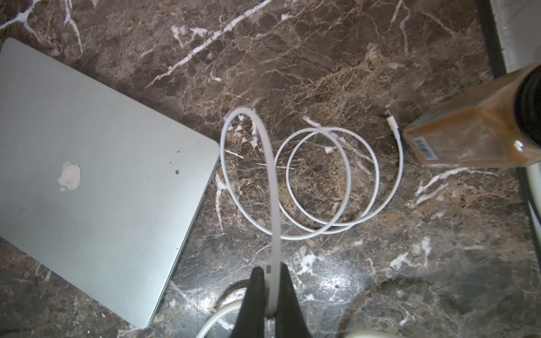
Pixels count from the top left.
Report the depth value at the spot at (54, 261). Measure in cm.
22cm.
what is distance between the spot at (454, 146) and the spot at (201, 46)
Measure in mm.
251mm.
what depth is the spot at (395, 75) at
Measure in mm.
189mm.
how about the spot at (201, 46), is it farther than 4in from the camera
Yes.
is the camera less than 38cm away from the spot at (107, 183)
Yes.
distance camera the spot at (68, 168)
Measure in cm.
22cm.
